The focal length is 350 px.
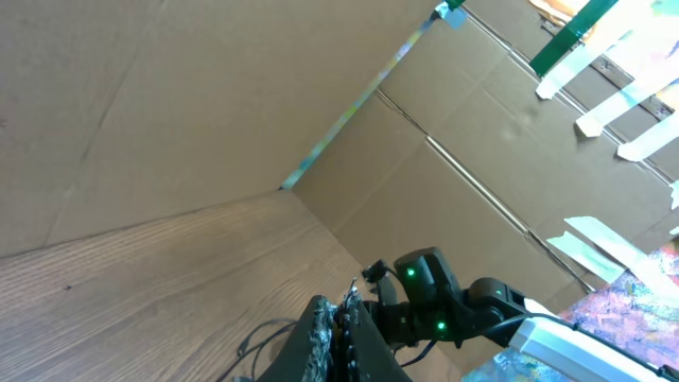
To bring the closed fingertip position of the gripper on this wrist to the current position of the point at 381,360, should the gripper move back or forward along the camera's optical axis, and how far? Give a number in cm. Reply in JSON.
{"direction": "back", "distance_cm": 3.4}

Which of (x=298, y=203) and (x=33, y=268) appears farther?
(x=298, y=203)

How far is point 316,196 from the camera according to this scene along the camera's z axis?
1.189 meters

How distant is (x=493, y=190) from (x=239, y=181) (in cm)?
69.7

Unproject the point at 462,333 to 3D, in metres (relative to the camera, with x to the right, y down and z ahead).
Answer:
(0.162, 0.190, 0.458)

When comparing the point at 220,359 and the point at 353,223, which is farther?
the point at 353,223

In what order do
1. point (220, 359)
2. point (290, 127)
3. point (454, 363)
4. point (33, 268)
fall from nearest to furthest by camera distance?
point (33, 268) → point (220, 359) → point (290, 127) → point (454, 363)

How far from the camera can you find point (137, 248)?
625 mm

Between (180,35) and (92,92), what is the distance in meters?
0.123

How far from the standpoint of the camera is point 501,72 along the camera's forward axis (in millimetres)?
926

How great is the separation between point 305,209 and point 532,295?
2.404ft

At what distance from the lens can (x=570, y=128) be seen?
2.893 ft

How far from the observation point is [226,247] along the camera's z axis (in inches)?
30.79

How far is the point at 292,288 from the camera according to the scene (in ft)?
2.714

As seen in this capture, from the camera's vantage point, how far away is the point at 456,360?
107.6cm

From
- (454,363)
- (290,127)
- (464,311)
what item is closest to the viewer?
(464,311)

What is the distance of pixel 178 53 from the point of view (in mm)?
443

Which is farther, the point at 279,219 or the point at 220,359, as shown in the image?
the point at 279,219

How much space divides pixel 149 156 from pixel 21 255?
22.0cm

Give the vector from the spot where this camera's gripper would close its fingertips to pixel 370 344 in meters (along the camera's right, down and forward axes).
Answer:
(0.007, -0.004, -0.029)

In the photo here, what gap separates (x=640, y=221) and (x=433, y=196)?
50.9 cm

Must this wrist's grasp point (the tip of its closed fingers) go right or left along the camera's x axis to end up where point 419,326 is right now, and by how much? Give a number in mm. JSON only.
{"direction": "right", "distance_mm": 113}

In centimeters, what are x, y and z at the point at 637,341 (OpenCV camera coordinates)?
(78.3, 39.4, 90.1)

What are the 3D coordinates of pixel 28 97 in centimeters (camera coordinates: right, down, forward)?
(-31.9, -9.7, 34.8)

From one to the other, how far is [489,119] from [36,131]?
0.955m

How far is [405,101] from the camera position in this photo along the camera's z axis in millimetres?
1033

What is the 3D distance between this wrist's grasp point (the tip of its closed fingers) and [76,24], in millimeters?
398
